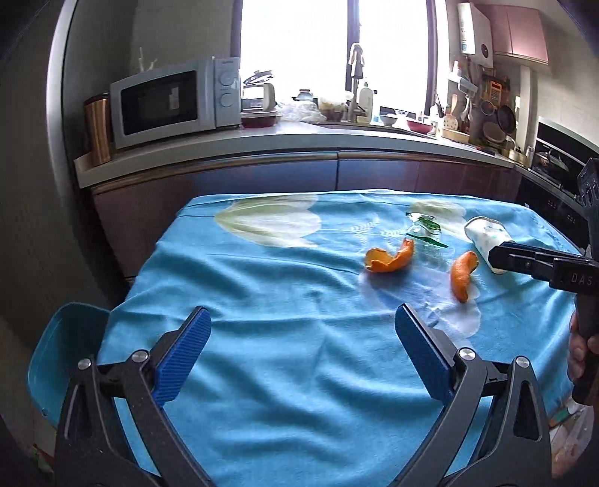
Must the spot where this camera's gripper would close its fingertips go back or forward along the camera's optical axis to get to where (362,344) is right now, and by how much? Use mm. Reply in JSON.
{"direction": "forward", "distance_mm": 40}

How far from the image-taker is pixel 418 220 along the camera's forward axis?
29.8 cm

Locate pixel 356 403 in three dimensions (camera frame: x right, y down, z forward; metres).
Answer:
(0.038, 0.111, 0.127)

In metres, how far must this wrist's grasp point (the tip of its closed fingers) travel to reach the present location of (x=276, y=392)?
0.070

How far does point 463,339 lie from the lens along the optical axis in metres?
0.164

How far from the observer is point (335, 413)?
121 mm

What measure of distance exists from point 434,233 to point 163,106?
2.600ft

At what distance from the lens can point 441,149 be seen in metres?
0.723

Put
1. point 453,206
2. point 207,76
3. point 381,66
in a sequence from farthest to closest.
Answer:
point 381,66 → point 207,76 → point 453,206

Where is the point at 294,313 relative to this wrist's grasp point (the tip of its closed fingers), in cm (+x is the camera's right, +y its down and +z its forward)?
(-0.6, 2.8, 6.6)

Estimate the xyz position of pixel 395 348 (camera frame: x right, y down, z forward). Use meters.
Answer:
(0.077, 0.087, 0.165)

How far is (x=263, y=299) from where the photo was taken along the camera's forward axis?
20.8cm

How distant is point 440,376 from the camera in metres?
0.062

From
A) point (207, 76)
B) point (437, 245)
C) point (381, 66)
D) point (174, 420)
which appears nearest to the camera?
point (174, 420)

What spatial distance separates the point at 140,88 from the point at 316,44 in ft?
3.168

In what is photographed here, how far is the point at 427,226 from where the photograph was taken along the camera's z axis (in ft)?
0.972

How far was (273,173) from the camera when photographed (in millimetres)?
594

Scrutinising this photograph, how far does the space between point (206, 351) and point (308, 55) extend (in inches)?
54.13

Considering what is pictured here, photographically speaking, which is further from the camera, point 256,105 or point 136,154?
point 256,105

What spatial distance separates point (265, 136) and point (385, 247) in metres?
0.423

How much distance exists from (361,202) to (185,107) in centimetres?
60.6

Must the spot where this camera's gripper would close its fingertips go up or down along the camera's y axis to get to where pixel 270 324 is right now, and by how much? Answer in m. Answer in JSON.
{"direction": "down", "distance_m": 0.034}

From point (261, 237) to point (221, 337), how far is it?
0.151 m

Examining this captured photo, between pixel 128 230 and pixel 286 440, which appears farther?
pixel 128 230

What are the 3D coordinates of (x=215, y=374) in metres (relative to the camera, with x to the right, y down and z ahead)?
(-0.063, 0.097, 0.141)

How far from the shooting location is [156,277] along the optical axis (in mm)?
218

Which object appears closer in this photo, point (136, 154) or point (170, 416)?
point (170, 416)
